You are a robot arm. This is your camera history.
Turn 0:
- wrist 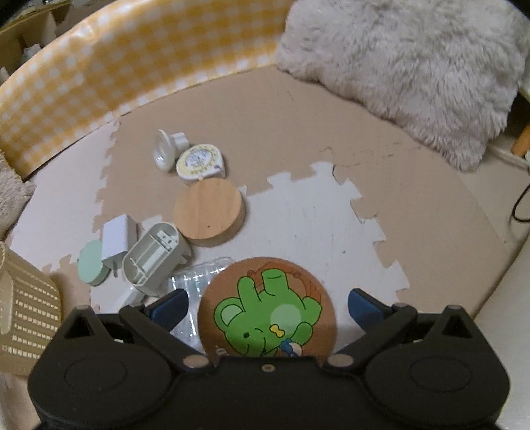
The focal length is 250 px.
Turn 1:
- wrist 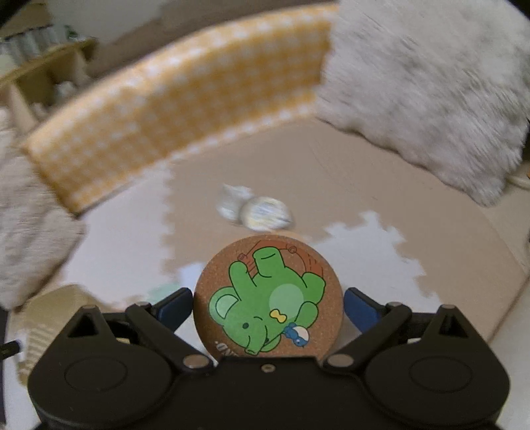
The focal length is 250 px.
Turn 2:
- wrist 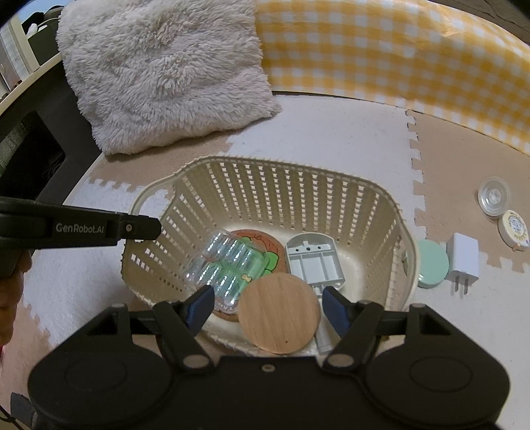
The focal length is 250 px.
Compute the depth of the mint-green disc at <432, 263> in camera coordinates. 20.8 cm.
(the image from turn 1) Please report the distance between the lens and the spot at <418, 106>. 24.5 cm.
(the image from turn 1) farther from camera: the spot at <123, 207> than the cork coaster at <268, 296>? Yes.
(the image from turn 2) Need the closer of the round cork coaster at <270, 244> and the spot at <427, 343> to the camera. The spot at <427, 343>.
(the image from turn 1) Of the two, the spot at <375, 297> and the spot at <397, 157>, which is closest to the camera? The spot at <375, 297>.
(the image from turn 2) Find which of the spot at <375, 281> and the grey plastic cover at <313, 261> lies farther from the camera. The grey plastic cover at <313, 261>.
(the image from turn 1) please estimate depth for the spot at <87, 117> 32.2 cm.
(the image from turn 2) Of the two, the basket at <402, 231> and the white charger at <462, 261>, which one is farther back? The white charger.
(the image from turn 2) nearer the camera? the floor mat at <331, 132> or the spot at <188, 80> The spot at <188, 80>.
